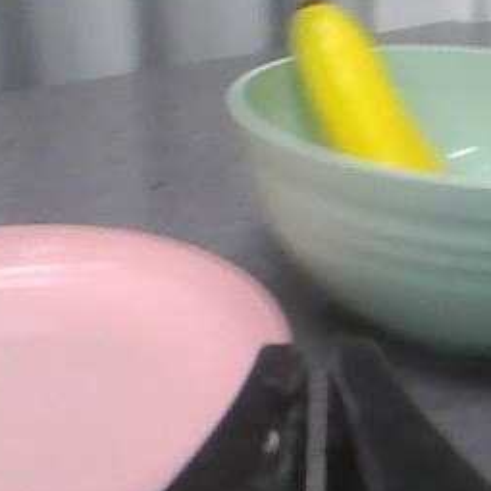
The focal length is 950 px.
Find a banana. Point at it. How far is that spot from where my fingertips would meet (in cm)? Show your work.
Where the fingertips would meet: at (309, 455), depth ≈ 11.6 cm
Banana: at (364, 122), depth ≈ 41.9 cm
Forward = object depth - fingertip depth = 41.9 - 11.6 = 30.3 cm
Right of the fingertips ≈ 2.3 cm
Down from the fingertips ≈ -6.1 cm
Distance = sqrt(forward^2 + right^2 + down^2) = sqrt(30.3^2 + 2.3^2 + (-6.1)^2) = 31.0 cm
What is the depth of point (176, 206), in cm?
50.1
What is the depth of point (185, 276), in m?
0.39
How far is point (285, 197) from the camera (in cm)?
35.1
